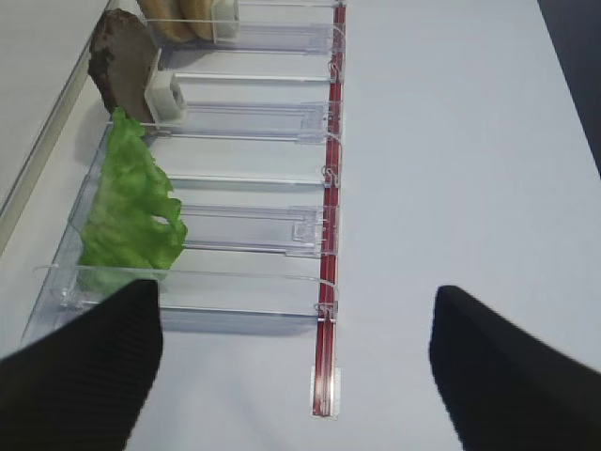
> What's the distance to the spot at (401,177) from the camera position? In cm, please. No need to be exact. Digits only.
35
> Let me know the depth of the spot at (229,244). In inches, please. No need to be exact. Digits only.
13
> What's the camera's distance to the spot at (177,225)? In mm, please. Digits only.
263
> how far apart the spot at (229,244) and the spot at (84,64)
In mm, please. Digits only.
243
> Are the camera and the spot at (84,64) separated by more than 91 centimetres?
No
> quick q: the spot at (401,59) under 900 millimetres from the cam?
Yes
